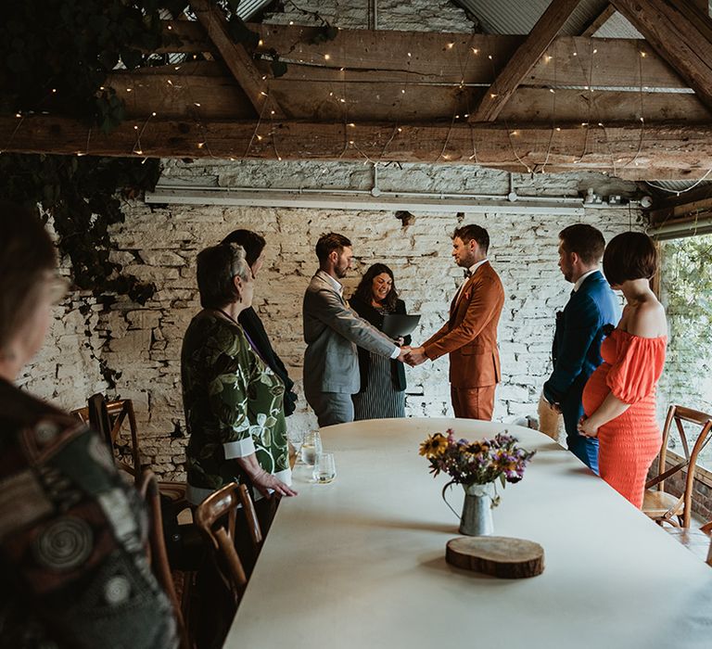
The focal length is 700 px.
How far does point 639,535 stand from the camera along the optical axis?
206cm

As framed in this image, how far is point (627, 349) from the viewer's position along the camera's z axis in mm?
2838

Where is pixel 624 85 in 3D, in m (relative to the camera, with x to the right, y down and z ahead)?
(1.52, -1.35, 3.98)

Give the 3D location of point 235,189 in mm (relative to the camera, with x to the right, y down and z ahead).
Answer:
(-993, -1107, 5770)

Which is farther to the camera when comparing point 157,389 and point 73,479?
point 157,389

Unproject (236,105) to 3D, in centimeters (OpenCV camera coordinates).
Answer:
(-67, -123, 396)

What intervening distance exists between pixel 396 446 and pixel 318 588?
1494 mm

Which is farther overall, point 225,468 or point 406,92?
point 406,92

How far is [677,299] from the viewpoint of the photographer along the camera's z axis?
5.70 m

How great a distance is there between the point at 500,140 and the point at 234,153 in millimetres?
1493

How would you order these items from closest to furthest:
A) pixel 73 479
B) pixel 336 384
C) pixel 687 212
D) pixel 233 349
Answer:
pixel 73 479
pixel 233 349
pixel 336 384
pixel 687 212

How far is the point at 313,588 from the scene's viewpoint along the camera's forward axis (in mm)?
1732

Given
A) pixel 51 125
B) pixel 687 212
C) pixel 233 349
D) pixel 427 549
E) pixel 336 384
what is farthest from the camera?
pixel 687 212

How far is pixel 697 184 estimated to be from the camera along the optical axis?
5215 millimetres

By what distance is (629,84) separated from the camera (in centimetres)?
395

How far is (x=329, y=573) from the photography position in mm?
1822

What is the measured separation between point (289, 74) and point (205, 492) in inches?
95.5

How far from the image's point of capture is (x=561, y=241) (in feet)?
12.5

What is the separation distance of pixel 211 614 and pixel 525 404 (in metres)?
3.96

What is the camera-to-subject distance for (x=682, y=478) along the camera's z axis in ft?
17.8

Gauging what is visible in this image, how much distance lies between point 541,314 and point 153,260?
10.7 ft

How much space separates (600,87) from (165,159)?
3.42 m

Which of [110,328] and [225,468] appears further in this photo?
[110,328]
